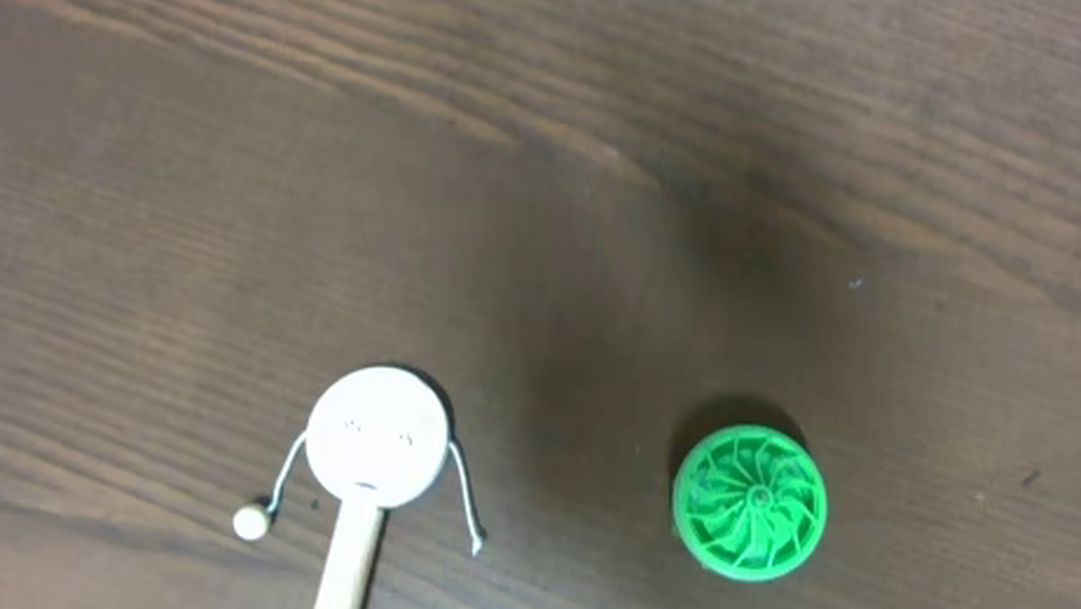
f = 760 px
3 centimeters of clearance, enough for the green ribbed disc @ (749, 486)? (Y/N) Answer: N
